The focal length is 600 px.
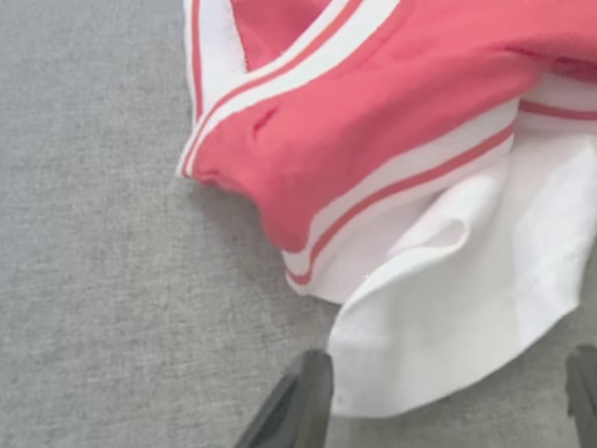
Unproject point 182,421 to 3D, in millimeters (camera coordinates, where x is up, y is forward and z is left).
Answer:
(-42, 130, 24)

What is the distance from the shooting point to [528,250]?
0.136m

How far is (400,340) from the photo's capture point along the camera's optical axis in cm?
12.2

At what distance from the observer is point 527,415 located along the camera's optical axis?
0.403ft

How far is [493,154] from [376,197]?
0.106 ft

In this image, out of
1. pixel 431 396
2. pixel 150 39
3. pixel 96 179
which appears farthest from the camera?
pixel 150 39

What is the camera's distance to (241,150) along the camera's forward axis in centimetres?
13.3

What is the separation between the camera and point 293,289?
142mm

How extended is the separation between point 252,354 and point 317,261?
2.7 centimetres

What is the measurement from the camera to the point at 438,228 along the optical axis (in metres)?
0.129

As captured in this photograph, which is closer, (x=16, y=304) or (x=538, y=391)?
(x=538, y=391)

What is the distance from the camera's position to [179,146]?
7.78 inches

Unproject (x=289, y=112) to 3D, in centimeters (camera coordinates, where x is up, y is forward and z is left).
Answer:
(2.4, 13.8, 0.1)

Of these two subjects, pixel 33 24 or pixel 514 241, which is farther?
pixel 33 24

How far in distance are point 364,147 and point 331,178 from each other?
0.011m

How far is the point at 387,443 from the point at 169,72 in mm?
160

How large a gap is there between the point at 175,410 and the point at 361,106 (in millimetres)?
76

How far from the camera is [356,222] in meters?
0.136

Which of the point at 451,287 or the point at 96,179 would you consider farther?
the point at 96,179

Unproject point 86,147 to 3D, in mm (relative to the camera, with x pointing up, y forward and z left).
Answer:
(21, 200, 61)

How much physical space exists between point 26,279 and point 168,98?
8.3 centimetres

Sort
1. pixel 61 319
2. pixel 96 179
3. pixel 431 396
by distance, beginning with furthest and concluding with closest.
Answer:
pixel 96 179 → pixel 61 319 → pixel 431 396

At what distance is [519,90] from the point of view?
0.472 feet
